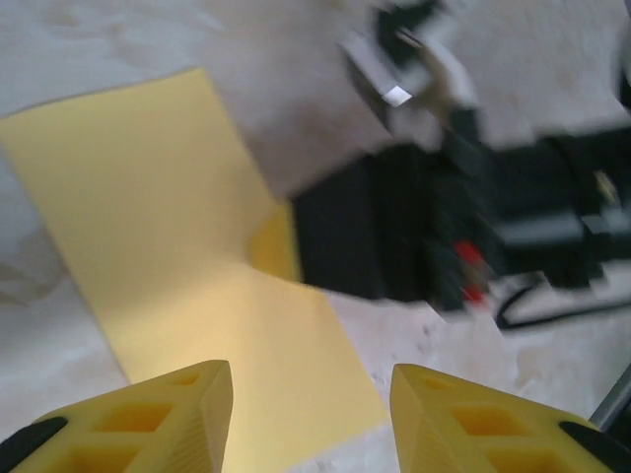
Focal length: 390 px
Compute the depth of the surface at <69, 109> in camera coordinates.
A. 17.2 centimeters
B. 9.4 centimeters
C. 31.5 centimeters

A

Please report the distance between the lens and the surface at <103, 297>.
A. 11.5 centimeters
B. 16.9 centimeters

B

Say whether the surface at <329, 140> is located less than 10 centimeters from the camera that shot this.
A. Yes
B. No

B

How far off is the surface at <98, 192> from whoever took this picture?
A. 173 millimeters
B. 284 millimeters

A

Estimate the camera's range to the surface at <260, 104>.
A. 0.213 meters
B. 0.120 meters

A

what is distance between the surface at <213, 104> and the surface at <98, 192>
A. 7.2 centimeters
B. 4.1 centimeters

A

